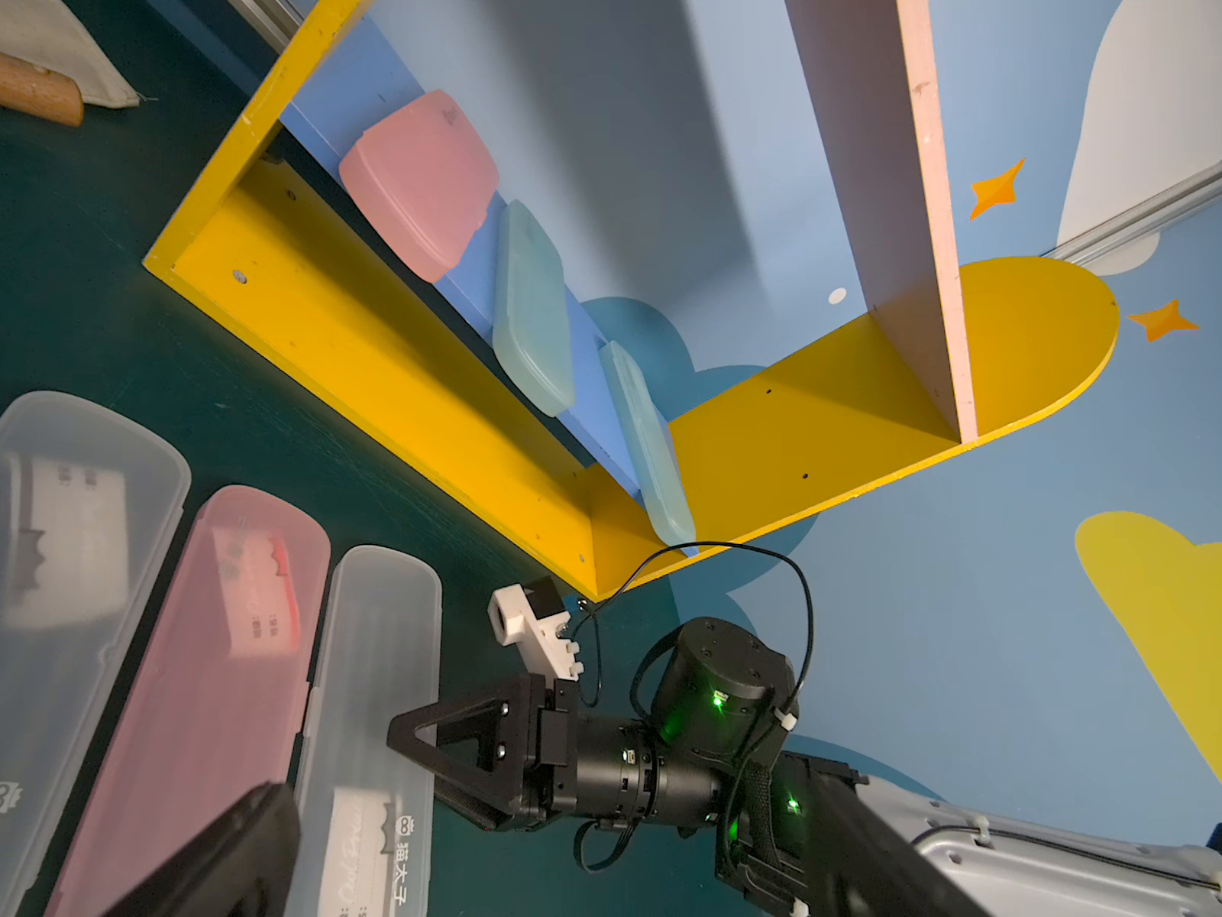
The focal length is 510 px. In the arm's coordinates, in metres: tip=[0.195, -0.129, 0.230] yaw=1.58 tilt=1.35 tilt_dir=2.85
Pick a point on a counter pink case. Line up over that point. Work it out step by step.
Counter pink case: at (218, 698)
Going straight down, the gripper lands at: (94, 893)
Offset right in the picture ≈ 0.015 m
Offset up in the picture ≈ 0.074 m
Picture right, in the arm's axes = (cos(yaw), sin(yaw)) = (cos(1.58), sin(1.58)) = (-0.009, 1.000)
Picture up, in the arm's axes = (-sin(yaw), cos(yaw)) = (-1.000, -0.009)
Move = offset right * picture right + offset up * picture up = 0.015 * (-0.009, 1.000) + 0.074 * (-1.000, -0.009) = (-0.074, 0.014) m
New position = tip + move = (0.195, -0.129) + (-0.074, 0.014) = (0.121, -0.115) m
Distance to move = sqrt((-0.074)^2 + 0.014^2) = 0.075 m
Lined up already (within 0.02 m)? 0.075 >= 0.02, so no
